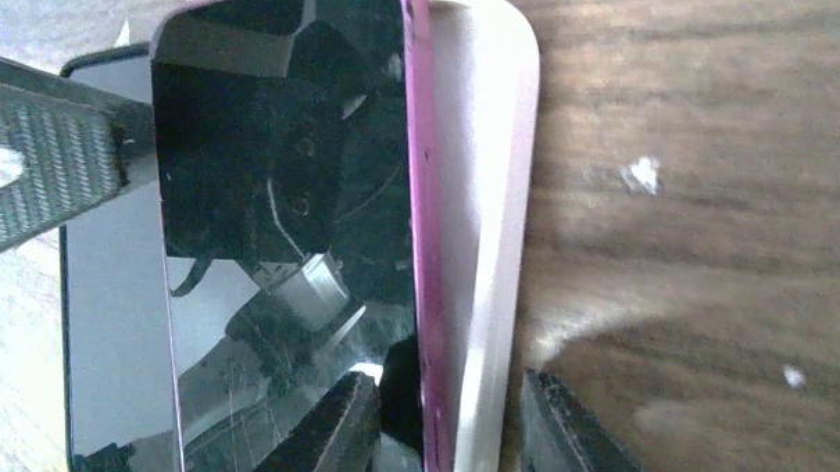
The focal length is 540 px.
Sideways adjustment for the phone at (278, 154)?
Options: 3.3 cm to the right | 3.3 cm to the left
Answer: 3.3 cm to the left
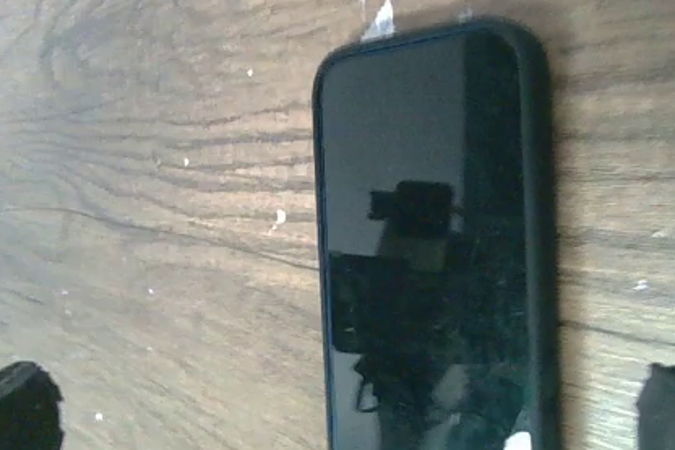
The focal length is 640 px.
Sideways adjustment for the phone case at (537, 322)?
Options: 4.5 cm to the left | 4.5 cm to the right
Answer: 4.5 cm to the right
